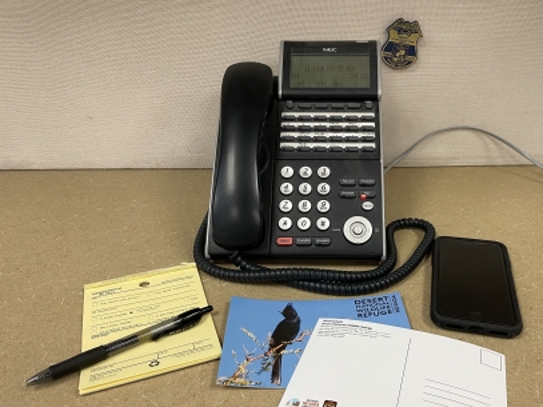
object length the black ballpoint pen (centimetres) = 14.7
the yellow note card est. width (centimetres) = 8.1
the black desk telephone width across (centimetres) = 19.4
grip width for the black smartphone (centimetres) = 7.3
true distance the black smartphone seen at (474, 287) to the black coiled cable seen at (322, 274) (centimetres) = 12.3
